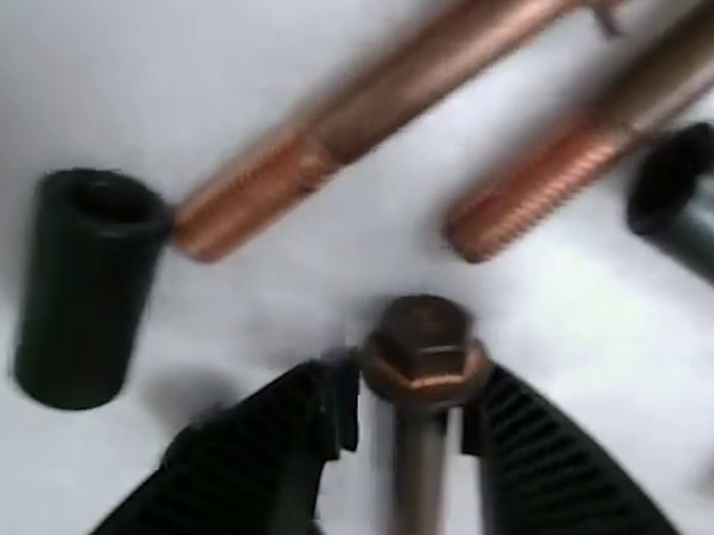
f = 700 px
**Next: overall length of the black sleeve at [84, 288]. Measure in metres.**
0.035 m

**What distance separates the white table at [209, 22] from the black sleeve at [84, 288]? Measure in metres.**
0.038 m

